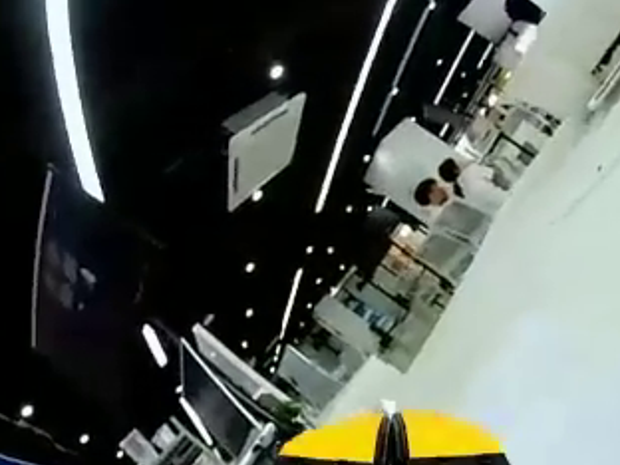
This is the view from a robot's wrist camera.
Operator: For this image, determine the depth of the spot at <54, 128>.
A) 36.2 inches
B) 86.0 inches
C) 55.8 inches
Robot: B)
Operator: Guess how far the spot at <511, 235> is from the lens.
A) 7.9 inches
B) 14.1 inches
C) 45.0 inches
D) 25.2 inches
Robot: D)
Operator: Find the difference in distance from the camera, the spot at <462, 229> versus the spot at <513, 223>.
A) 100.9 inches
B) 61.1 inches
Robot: A)
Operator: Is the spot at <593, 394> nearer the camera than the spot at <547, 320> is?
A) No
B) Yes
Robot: B)
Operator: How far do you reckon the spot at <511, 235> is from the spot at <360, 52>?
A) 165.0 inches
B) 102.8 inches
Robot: A)
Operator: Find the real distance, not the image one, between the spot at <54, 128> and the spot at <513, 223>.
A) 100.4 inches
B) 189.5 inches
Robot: A)
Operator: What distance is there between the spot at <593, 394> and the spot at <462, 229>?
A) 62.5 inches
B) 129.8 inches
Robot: B)
